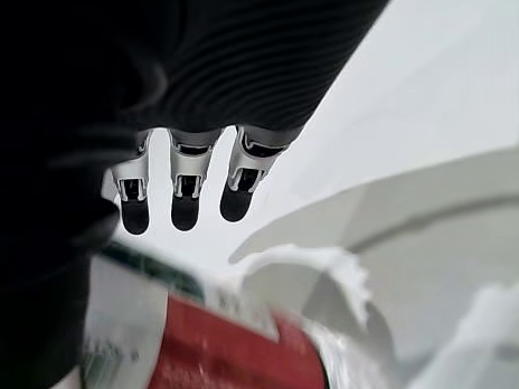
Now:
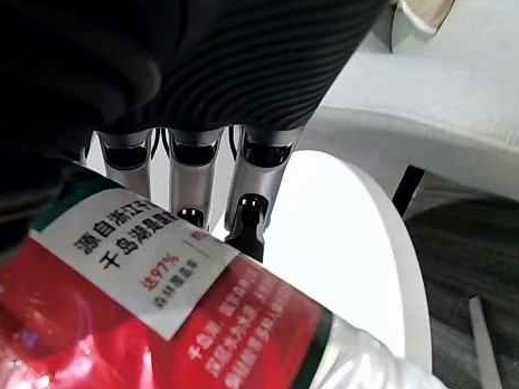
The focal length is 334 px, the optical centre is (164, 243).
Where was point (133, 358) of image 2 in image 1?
moved
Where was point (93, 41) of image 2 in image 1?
on the gripper
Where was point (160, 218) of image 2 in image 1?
moved
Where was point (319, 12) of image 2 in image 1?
on the gripper
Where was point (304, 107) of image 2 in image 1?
on the gripper
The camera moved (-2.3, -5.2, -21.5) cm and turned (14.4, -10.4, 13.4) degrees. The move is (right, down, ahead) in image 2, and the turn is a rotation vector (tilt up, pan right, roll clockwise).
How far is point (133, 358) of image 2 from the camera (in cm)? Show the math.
Same point in image 1: it moved, so can't triangulate
Depth by eye ≈ 6.7 cm
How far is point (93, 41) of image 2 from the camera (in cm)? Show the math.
Same point in image 1: it moves with the camera, so can't triangulate
Depth by eye ≈ 4.4 cm
